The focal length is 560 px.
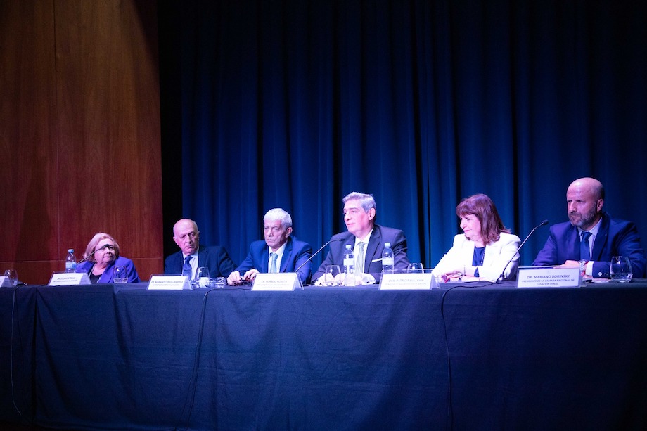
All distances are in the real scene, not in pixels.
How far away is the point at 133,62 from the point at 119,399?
3.46 metres

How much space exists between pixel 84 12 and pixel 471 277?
12.9ft

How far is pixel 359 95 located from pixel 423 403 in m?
3.44

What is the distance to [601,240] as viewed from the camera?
3230 millimetres

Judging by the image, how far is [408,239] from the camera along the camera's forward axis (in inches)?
193

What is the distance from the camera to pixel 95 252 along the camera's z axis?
403 cm

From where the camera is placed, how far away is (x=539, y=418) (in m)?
2.05

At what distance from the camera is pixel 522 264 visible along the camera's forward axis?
455 cm

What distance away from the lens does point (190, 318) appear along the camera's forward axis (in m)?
2.62

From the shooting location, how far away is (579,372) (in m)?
2.03

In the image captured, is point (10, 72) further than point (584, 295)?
Yes

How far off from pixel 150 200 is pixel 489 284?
3.70 m

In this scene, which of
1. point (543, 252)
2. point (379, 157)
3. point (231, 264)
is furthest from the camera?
point (379, 157)

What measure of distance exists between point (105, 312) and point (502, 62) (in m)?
3.61

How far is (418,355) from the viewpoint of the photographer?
2215 mm

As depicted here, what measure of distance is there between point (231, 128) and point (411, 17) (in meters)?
2.04

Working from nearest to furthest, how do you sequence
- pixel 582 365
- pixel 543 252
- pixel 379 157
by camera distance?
pixel 582 365
pixel 543 252
pixel 379 157

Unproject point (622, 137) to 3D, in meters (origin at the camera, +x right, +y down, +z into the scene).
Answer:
(2.31, -0.60, 4.35)

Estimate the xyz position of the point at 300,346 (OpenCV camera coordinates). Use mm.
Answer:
(-97, 557, 2398)

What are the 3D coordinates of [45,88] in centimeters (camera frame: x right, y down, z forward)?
(-225, -103, 455)

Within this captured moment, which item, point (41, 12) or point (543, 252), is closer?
point (543, 252)

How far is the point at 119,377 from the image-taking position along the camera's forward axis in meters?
2.72
